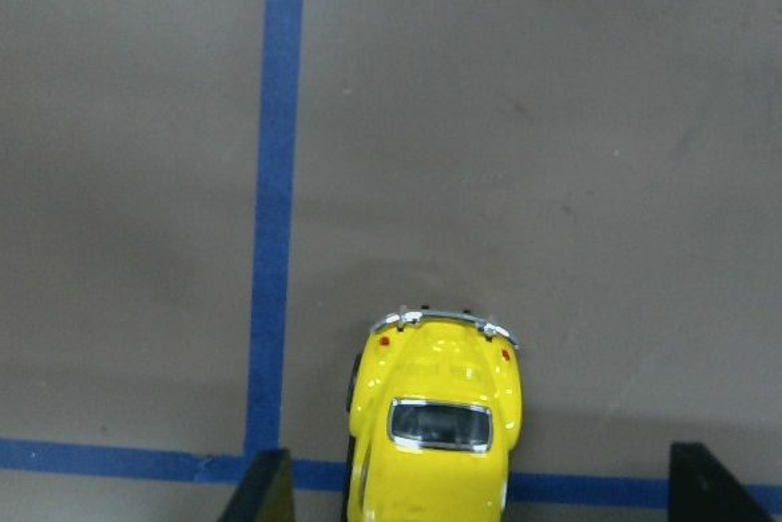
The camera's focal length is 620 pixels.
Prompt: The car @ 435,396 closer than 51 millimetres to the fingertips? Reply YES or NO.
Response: YES

